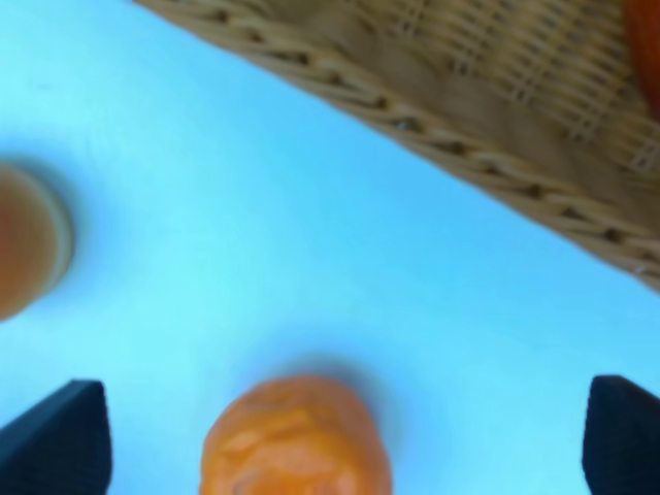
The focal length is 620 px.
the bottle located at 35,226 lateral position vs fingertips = 11.2 cm left
